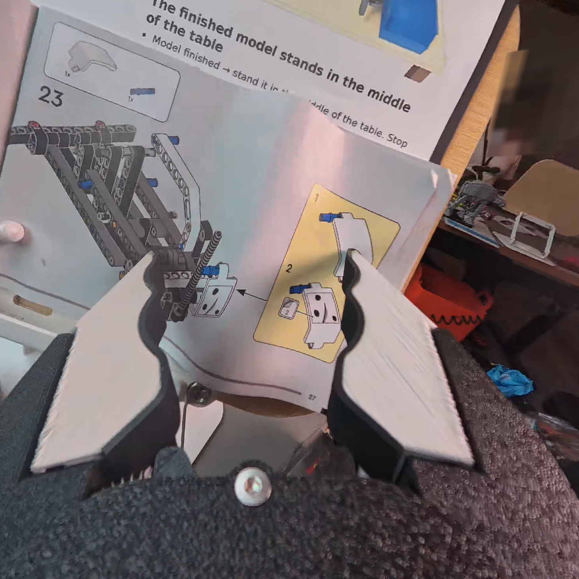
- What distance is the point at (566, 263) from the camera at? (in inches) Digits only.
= 60.6
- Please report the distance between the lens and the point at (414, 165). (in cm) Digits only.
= 14.5
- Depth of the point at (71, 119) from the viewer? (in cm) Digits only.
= 12.6
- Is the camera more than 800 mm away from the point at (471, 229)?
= yes
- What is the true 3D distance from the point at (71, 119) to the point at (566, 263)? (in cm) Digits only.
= 191.0
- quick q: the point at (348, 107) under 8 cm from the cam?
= no
